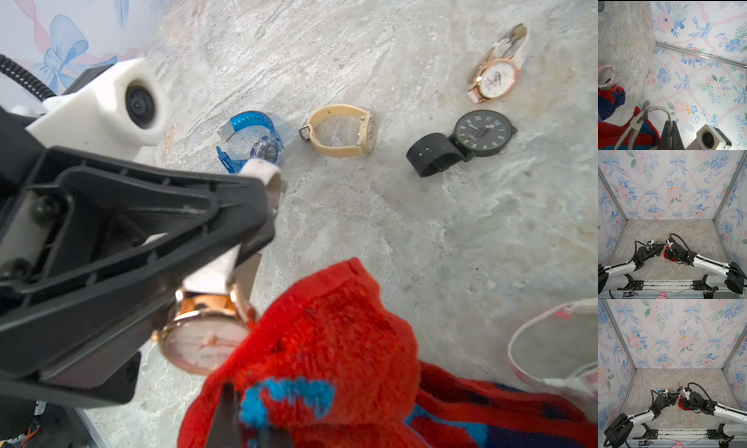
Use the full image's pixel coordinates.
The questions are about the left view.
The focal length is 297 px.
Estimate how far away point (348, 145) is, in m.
0.30
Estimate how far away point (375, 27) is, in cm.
34.2
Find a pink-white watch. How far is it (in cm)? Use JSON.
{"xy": [581, 348], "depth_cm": 18.7}
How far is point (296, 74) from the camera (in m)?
0.37
